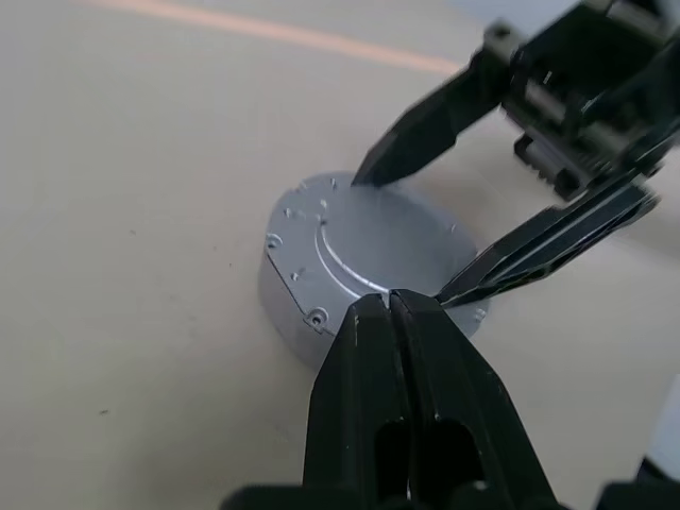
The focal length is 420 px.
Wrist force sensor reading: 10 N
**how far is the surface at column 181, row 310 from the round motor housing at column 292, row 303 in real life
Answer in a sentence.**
My estimate is 45 mm.

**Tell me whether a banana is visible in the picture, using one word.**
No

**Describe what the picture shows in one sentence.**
Two black robot grippers are at a round grey metal part on a pale surface, one with its jaws open around the part and the other with its jaws closed in the foreground.

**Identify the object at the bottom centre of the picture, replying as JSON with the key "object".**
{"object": "black gripper with closed jaws"}

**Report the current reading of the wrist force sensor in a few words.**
10 N

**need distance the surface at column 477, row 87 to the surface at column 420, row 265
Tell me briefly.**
75 mm or so.

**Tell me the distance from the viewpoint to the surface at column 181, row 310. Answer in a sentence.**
That's 154 mm.

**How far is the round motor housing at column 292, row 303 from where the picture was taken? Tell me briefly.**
Roughly 139 mm from the viewpoint.

